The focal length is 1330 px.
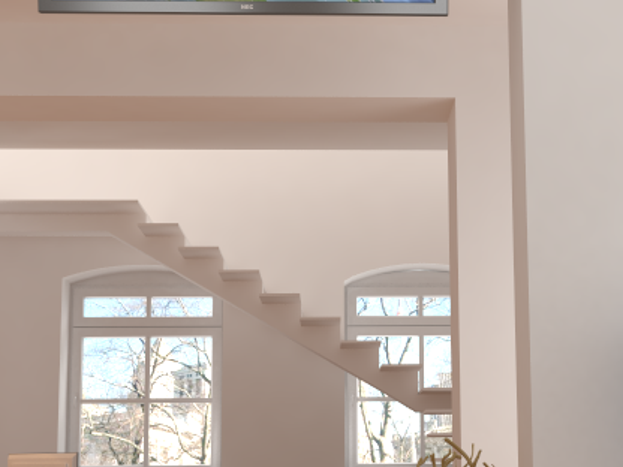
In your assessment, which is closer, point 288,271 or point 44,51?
point 44,51

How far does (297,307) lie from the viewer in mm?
10218

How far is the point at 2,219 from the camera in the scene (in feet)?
34.0

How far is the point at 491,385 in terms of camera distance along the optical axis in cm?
682

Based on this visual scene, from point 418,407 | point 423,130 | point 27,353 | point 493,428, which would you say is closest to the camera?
point 493,428

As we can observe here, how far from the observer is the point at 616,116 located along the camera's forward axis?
14.9 feet

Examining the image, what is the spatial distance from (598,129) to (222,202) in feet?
22.1

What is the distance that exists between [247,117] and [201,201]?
3603 mm

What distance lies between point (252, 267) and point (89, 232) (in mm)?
1373

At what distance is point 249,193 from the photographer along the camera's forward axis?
11.1 metres

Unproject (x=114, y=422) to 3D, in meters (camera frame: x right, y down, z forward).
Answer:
(-1.88, 1.82, 12.83)

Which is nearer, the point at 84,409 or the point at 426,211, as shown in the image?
the point at 426,211

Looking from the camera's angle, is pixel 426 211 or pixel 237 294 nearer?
pixel 237 294

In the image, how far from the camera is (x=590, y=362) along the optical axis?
4.40 metres

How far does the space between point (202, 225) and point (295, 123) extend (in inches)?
84.3

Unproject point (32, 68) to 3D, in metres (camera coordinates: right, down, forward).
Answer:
(-1.47, -0.87, 7.17)

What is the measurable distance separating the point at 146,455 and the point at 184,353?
2.03 metres

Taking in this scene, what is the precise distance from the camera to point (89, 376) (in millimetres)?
12916

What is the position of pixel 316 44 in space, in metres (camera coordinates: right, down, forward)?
(0.03, -1.01, 7.17)

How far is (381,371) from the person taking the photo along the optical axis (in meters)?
10.1

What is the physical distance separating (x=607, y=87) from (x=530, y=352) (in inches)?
38.0

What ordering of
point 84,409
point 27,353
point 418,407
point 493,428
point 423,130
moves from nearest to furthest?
point 493,428
point 423,130
point 418,407
point 27,353
point 84,409

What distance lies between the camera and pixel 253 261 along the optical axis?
432 inches
